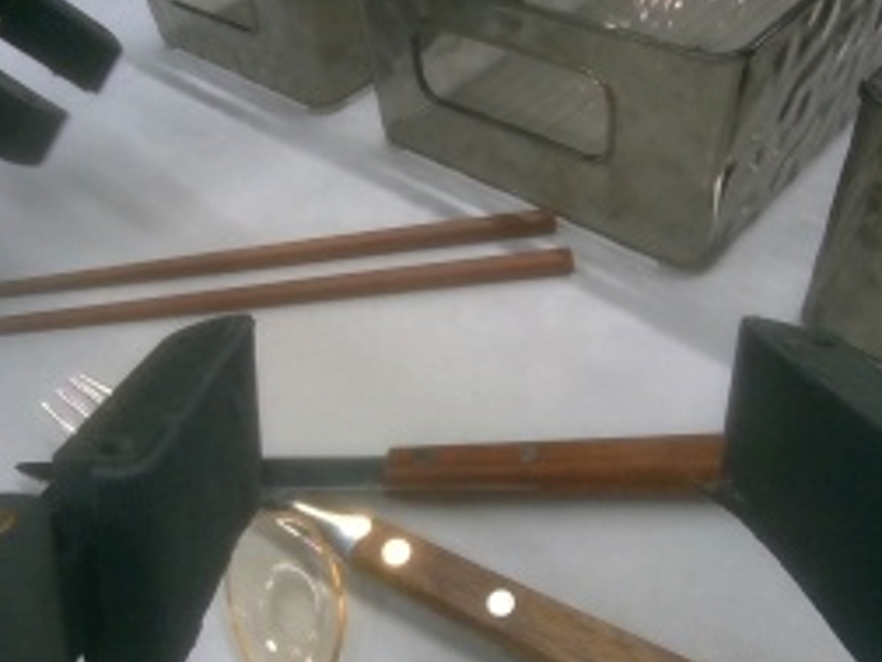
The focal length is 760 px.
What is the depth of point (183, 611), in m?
0.075
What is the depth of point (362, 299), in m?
0.259
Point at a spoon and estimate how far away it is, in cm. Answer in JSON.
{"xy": [281, 583], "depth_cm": 19.1}
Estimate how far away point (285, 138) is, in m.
0.336
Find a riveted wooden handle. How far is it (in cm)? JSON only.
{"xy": [596, 653], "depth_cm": 15.8}
